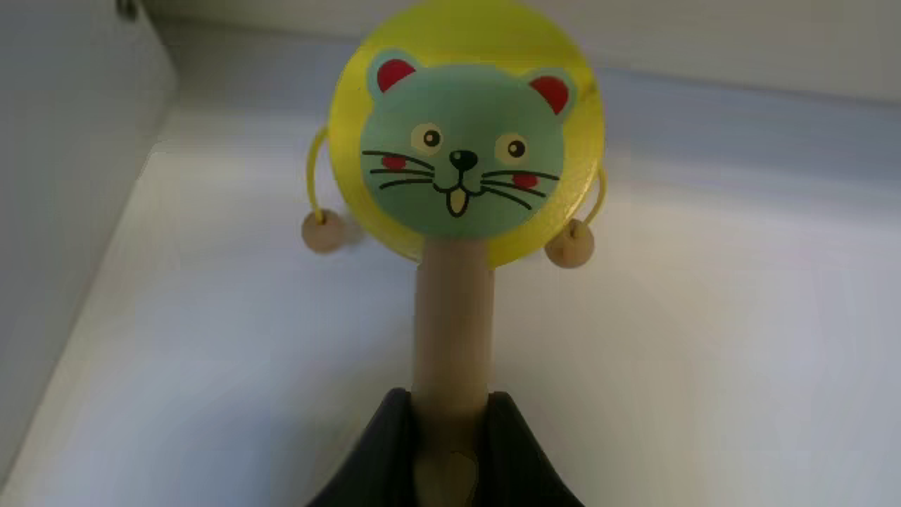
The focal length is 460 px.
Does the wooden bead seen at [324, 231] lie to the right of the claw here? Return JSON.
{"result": false}
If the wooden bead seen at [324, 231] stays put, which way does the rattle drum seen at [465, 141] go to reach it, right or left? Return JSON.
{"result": "left"}
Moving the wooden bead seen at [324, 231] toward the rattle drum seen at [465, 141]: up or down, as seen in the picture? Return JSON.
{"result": "up"}
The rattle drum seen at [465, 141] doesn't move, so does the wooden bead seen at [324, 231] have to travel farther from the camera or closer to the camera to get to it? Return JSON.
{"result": "closer"}
